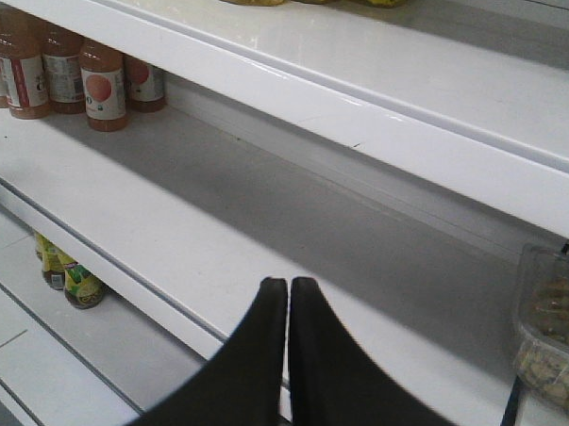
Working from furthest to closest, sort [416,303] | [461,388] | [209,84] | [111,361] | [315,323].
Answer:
[111,361] → [416,303] → [461,388] → [209,84] → [315,323]

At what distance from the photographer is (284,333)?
0.307 ft

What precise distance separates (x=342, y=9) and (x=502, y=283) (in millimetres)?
387

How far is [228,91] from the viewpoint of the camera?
33.1cm

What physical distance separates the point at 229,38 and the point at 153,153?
0.468m

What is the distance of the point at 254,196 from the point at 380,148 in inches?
16.90

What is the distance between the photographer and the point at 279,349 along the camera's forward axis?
0.086m

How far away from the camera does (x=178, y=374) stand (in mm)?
747

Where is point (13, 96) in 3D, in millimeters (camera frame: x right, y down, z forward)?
(-441, -191, 776)

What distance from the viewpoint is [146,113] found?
0.861 m

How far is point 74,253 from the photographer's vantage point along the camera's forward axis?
599 millimetres

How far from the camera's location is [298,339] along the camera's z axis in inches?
3.69

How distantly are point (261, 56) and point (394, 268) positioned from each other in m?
0.370

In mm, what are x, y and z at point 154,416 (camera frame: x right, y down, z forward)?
(-17, 27, 64)

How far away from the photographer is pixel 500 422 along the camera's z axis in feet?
1.430

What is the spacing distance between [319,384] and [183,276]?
19.34 inches

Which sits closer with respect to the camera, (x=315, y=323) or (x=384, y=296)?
(x=315, y=323)

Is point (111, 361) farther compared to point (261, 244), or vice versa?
point (111, 361)

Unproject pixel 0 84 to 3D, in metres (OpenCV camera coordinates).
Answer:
(-0.473, -0.216, 0.794)

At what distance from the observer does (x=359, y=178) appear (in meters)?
0.718

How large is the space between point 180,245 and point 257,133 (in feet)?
0.930

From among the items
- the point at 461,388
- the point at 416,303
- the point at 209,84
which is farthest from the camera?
the point at 416,303
